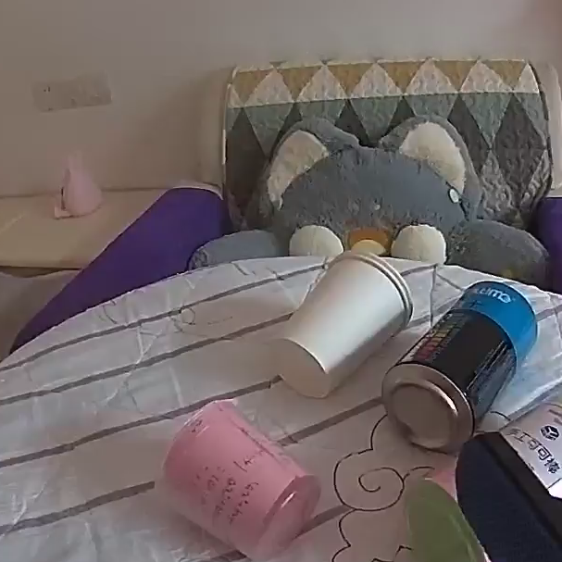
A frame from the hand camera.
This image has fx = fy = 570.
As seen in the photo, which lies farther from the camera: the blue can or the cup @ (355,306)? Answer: cup
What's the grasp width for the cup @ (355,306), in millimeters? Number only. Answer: 60
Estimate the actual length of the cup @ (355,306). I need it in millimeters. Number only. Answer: 111
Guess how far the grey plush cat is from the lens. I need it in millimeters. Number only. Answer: 937
